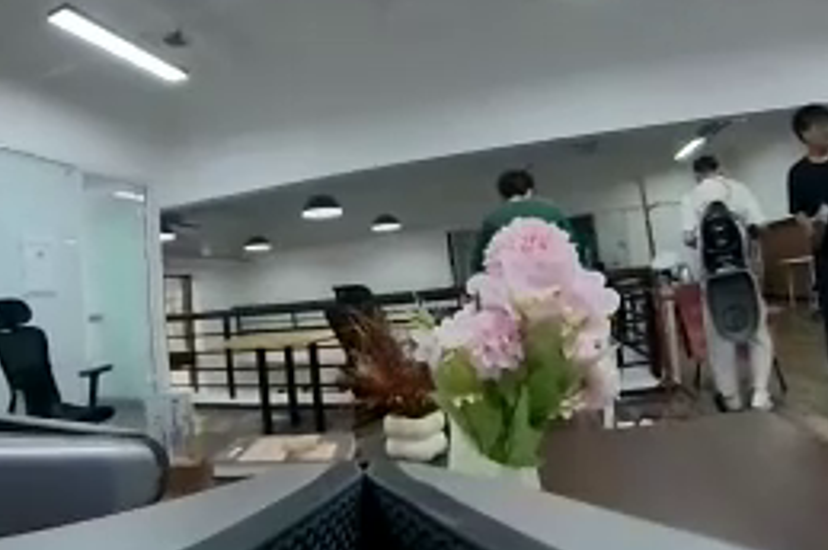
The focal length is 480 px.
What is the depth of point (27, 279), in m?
3.268
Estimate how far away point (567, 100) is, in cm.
372.7
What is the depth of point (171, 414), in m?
0.838
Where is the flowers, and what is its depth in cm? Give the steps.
Pixel: (519, 305)
Opposite edges: (445, 404), (603, 279)
Span in pixels = sqrt((603 - 445)**2 + (404 - 279)**2) = 201 px
Real span ~ 12.5 cm
Depth = focal length * real span / span in pixels = 480 * 12.5 / 201 = 29.9 cm
